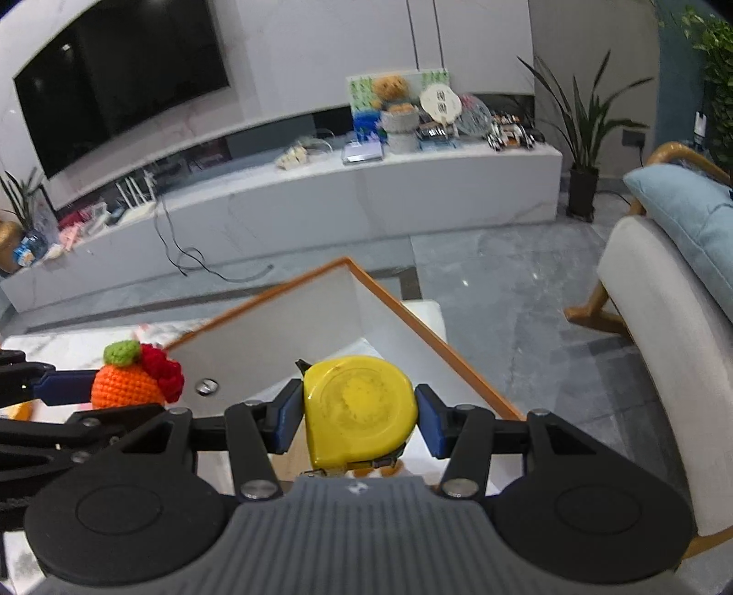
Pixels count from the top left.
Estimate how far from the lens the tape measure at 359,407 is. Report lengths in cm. 12.5
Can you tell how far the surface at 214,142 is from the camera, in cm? 128.9
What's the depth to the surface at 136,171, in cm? 129.3
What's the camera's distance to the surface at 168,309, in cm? 123.7
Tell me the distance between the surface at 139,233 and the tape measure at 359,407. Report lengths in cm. 153.6
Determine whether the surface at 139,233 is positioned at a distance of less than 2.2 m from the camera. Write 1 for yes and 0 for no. 1
